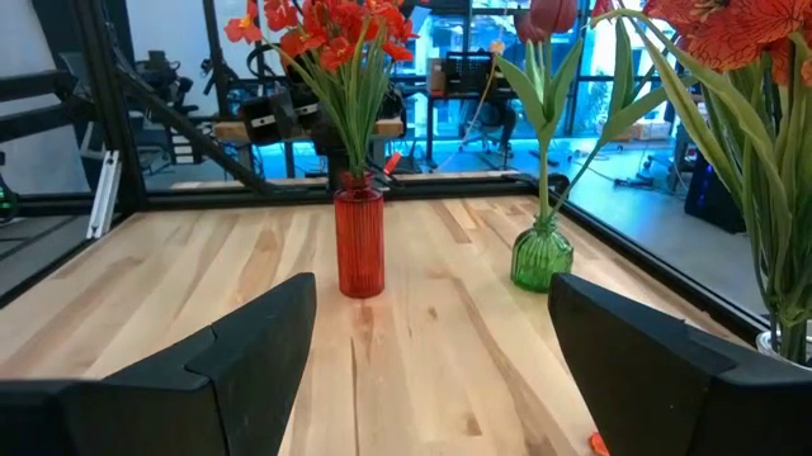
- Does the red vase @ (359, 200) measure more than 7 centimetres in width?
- Nope.
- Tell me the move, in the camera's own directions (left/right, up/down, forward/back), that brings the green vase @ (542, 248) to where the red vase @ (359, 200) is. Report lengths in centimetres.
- 19.5 centimetres left, 5.1 centimetres up, 3.0 centimetres back.
